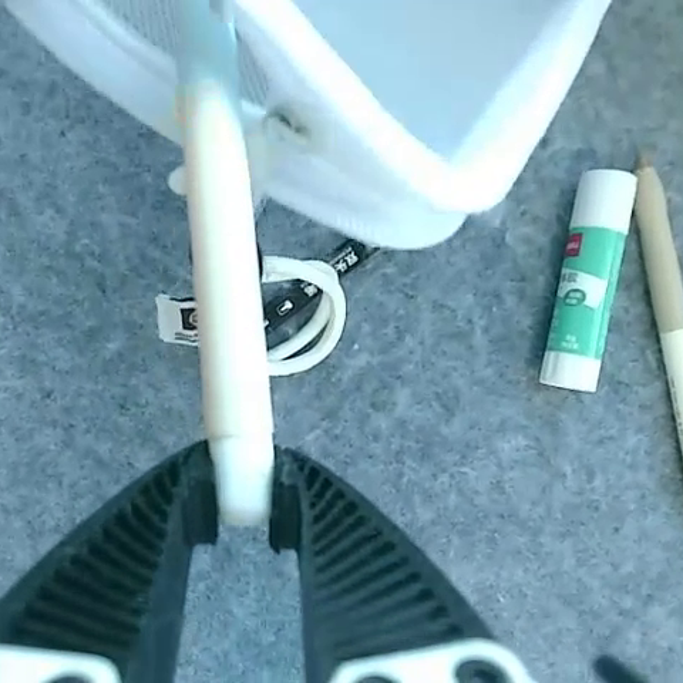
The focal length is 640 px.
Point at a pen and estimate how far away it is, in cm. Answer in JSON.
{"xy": [224, 285], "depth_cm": 12.1}
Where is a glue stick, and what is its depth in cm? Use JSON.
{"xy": [585, 285], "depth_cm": 23.1}
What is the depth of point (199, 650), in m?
0.25
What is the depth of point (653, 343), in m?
0.25
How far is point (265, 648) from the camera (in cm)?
24.8
